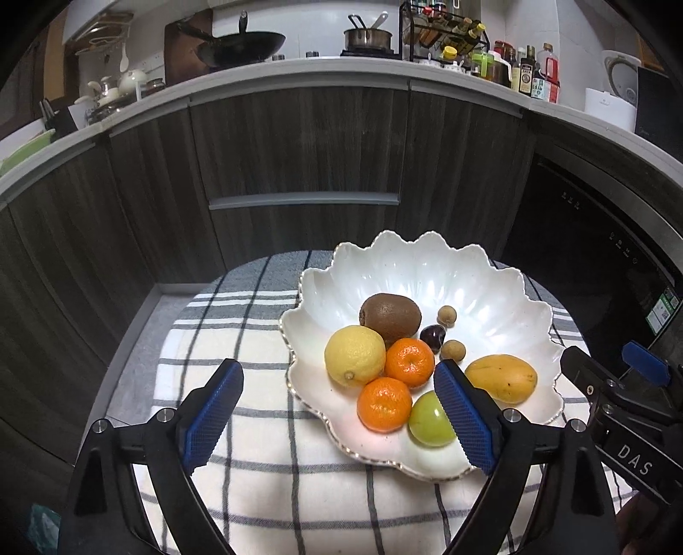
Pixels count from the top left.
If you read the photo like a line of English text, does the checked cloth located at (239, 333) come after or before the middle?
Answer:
before
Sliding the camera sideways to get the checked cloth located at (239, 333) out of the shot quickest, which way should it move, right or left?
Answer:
right
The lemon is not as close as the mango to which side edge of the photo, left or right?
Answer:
right
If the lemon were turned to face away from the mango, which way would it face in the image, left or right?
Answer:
left
